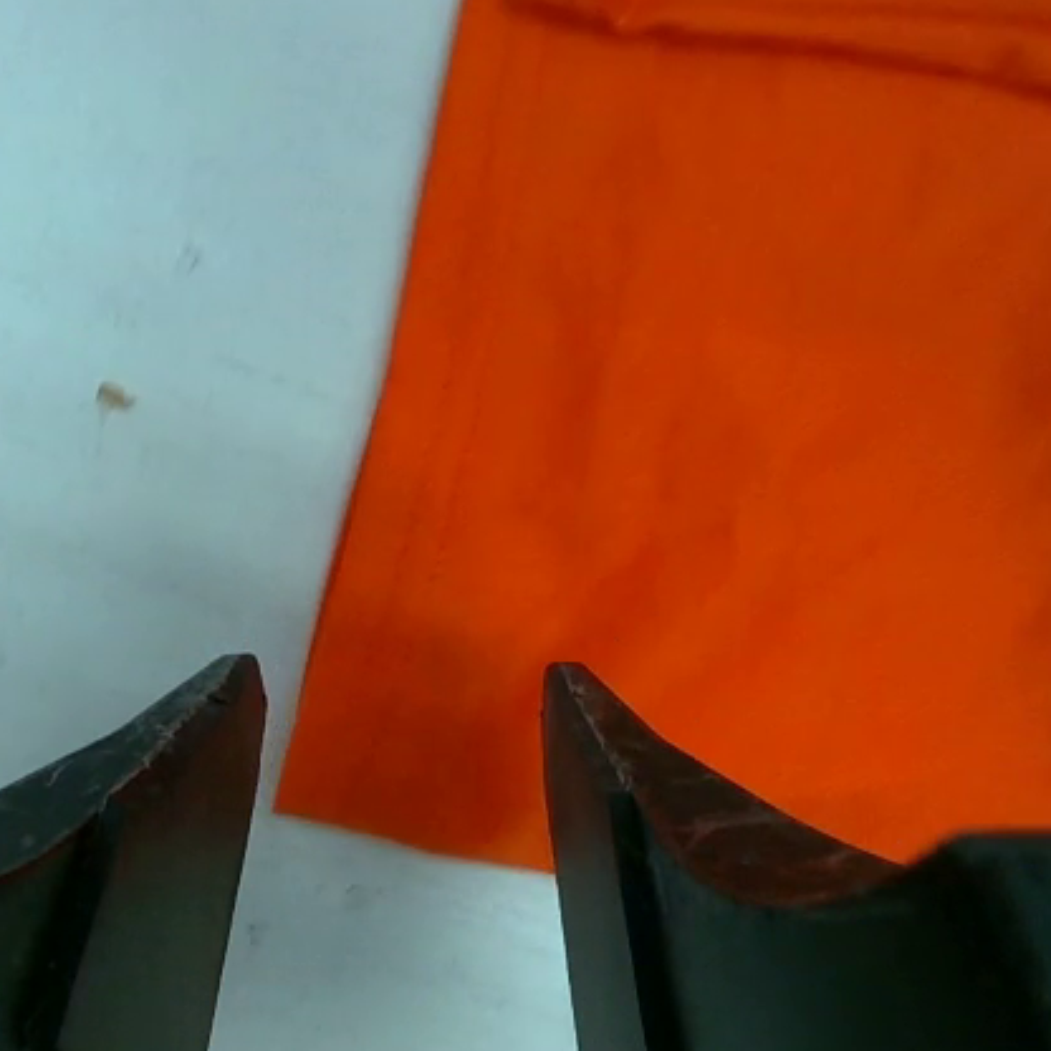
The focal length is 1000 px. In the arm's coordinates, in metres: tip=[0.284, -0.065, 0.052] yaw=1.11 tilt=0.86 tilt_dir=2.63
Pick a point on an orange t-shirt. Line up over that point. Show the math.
Orange t-shirt: at (819, 408)
Going straight down, the gripper lands at: (394, 653)
Error right in the image ≈ 0.081 m
Error up in the image ≈ 0.047 m
Image right, in the arm's axes = (cos(yaw), sin(yaw)) = (cos(1.11), sin(1.11)) = (0.445, 0.896)
Image up, in the arm's axes = (-sin(yaw), cos(yaw)) = (-0.896, 0.445)
Move = error right × image right + error up × image up = 0.081 × (0.445, 0.896) + 0.047 × (-0.896, 0.445) = (-0.006, 0.093) m
Goal = tip + move = (0.284, -0.065) + (-0.006, 0.093) = (0.278, 0.028) m
Length of the move = √((-0.006)² + 0.093²) = 0.093 m
Lined up to begin with (within 0.02 m)? 0.093 ≥ 0.02, so no
